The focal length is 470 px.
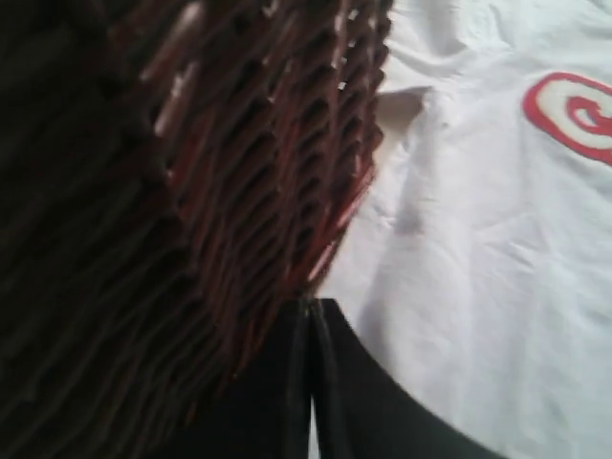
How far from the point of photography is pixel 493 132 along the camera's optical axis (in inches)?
12.75

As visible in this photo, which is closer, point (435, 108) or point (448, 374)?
point (448, 374)

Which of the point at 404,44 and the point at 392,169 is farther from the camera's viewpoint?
the point at 404,44

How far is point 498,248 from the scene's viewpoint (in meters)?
0.269

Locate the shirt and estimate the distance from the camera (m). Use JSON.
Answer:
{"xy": [478, 240], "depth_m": 0.272}

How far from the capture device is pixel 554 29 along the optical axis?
398 mm

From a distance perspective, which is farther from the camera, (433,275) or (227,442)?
(433,275)

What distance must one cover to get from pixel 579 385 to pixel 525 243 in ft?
0.258

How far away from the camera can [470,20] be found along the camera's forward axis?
40.4cm

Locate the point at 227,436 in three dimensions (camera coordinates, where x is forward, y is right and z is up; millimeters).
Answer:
(63, -10, -30)

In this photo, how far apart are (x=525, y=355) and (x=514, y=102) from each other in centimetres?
18.8

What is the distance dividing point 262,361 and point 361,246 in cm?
18.7

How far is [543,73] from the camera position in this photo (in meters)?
0.363

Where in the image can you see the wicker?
(144,191)

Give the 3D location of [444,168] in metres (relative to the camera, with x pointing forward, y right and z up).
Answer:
(0.303, 0.090, 0.025)

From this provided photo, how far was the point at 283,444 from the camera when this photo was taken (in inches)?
2.38

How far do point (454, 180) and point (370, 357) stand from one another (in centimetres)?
23.0

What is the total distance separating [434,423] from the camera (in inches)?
2.60

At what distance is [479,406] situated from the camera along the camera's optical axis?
221 millimetres
